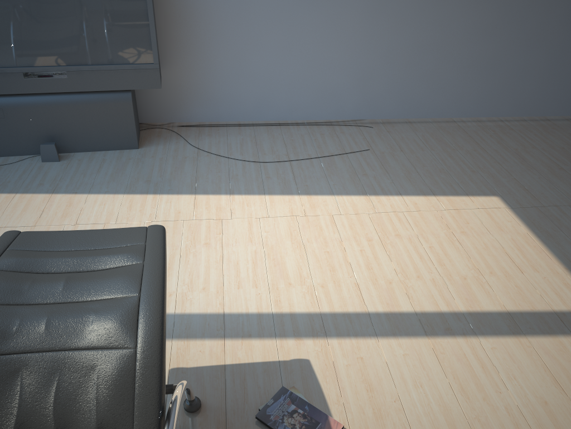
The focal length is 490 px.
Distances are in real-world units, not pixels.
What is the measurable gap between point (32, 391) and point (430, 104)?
14.0ft

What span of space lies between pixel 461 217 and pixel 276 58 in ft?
6.99

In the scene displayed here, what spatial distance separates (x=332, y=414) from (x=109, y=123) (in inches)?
117

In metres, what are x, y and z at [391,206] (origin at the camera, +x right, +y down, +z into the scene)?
(0.75, -0.06, 3.50)

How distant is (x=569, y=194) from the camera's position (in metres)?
3.73

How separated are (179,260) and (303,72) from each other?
232 centimetres

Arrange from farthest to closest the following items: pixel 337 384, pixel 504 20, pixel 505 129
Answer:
pixel 505 129 > pixel 504 20 > pixel 337 384

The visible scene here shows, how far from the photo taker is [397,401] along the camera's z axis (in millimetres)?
2134

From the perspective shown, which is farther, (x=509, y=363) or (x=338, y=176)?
(x=338, y=176)

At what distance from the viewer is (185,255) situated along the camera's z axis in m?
2.95

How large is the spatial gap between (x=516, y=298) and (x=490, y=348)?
17.8 inches

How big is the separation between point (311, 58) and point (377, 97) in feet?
2.44

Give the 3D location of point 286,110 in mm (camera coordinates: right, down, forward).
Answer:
(13, -969, 4634)

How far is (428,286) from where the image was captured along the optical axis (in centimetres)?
278

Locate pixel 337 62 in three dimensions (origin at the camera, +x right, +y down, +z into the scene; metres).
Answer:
(0.47, -1.37, 4.44)

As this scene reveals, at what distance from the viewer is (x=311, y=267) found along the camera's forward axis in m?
2.90

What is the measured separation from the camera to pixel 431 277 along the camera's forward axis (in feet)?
9.34

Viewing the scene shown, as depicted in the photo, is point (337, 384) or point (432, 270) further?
point (432, 270)

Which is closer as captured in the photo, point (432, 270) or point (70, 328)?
point (70, 328)

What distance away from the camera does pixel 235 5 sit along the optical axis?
4.09 meters

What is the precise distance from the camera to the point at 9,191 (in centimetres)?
351

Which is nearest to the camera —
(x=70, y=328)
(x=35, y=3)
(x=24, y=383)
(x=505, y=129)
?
(x=24, y=383)

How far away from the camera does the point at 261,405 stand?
2.10 m
